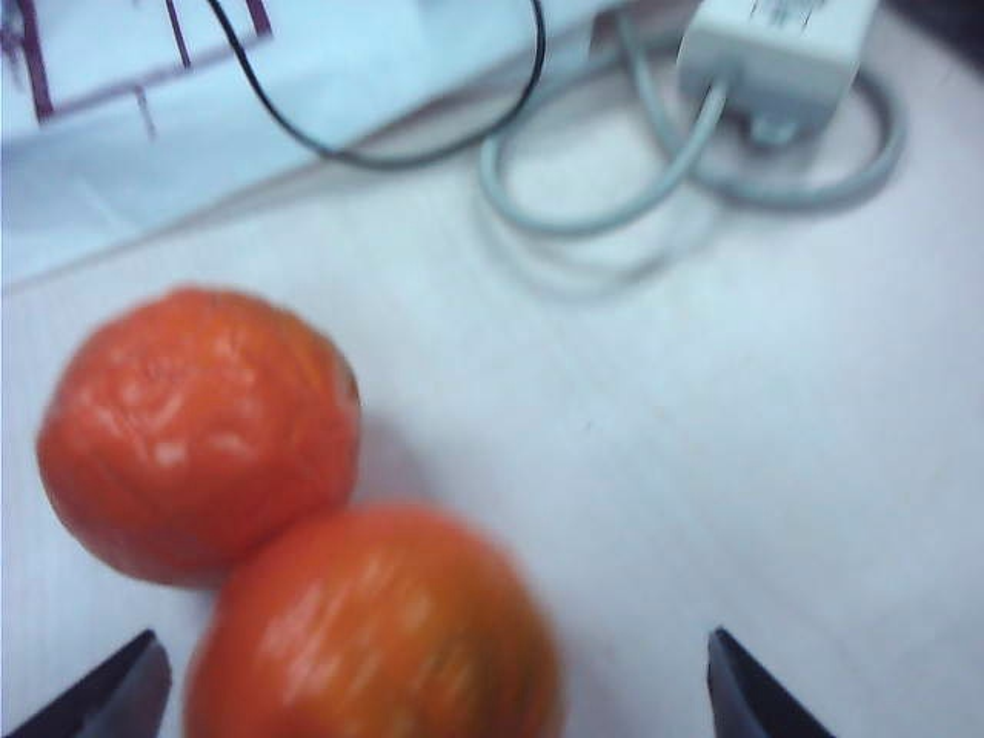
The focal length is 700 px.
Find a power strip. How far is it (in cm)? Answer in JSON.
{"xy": [787, 54], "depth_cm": 22.9}
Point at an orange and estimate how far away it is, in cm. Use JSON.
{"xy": [200, 429], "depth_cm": 14.9}
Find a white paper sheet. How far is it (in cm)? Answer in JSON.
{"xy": [156, 129], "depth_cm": 26.2}
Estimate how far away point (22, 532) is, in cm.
21.4
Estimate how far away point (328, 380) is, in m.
0.168
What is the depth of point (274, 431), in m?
0.157
